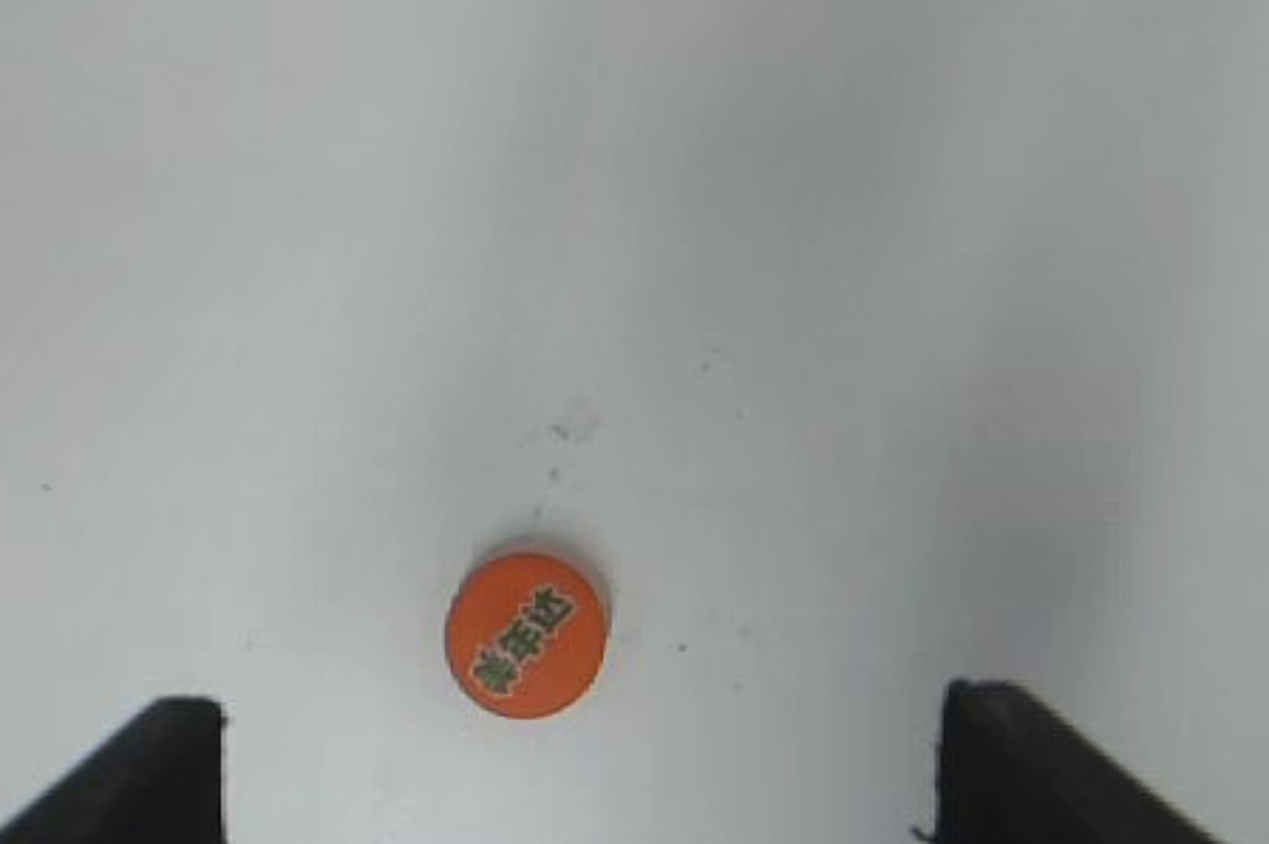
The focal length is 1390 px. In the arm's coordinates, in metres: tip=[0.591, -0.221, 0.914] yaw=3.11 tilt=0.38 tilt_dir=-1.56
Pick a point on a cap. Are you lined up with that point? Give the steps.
Cap: pixel (528, 624)
Spot straight below the gripper: (591, 625)
Error right in the picture ≈ -0.011 m
Error up in the picture ≈ 0.001 m
Picture right, in the arm's axes = (cos(yaw), sin(yaw)) = (cos(3.11), sin(3.11)) = (-1.000, 0.032)
Picture up, in the arm's axes = (-sin(yaw), cos(yaw)) = (-0.032, -1.000)
Move = error right × picture right + error up × picture up = -0.011 × (-1.000, 0.032) + 0.001 × (-0.032, -1.000) = (0.011, -0.001) m
Target = tip + move = (0.591, -0.221) + (0.011, -0.001) = (0.602, -0.222) m
Distance to move = √(0.011² + (-0.001)²) = 0.011 m
Lined up (within 0.02 m)? 0.011 < 0.02, so yes
